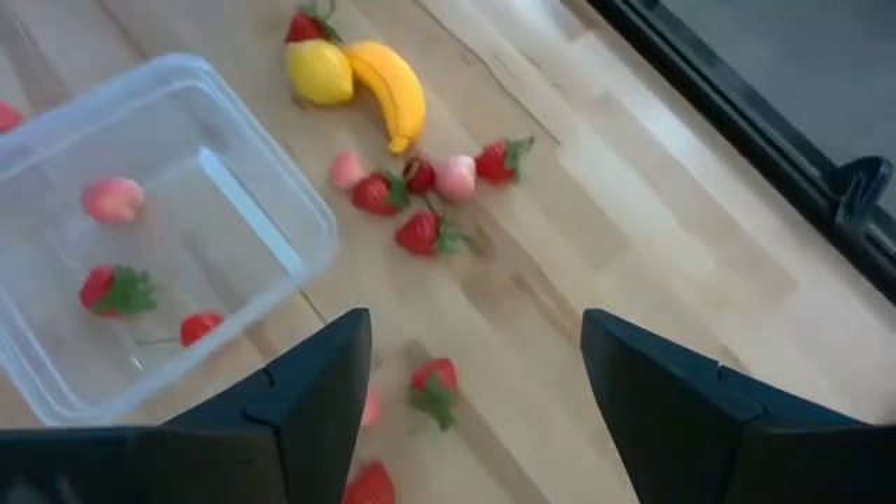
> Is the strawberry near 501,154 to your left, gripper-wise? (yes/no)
No.
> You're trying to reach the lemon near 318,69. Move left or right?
From what I can see, left.
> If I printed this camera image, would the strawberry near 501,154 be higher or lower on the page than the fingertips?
In the camera image, the strawberry near 501,154 appears higher than the fingertips.
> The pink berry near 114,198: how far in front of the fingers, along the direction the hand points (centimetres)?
Roughly 18.5 cm.
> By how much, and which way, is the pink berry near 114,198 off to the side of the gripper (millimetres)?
Maybe 222 mm to the left.
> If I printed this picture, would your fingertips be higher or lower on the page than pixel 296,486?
The fingertips are higher in the picture.
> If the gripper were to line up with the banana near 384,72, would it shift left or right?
Left, I think.
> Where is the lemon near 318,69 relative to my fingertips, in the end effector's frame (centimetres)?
In the gripper's frame, the offset from the fingertips to the lemon near 318,69 is 10.3 cm to the left, 6.4 cm up and 25.7 cm forward.
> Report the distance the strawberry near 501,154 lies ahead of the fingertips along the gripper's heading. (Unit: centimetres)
23.8 cm forward.
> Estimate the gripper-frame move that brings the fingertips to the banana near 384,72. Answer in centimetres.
Shift 5.7 cm to the left, 6.2 cm up and 26.9 cm forward.
